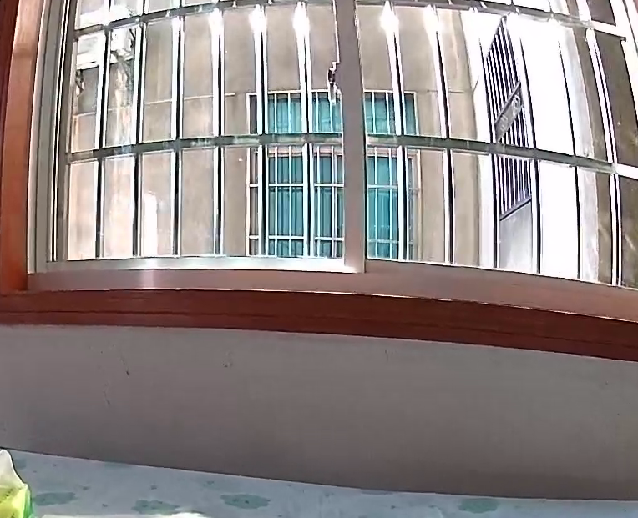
- camera depth of point [183, 74]: 1.150 meters.
- point [28, 119] z distance from camera: 1.030 meters.
- foreground pick, point [316, 178] vs point [310, 300]: Point [310, 300].
- point [428, 2] vs point [11, 354] nearer camera: Point [11, 354].
- viewer distance to point [610, 178]: 1.041 meters.
- measured distance point [28, 119] to point [428, 2]: 0.958 meters.
- dist point [11, 354] to point [310, 300]: 0.627 meters.
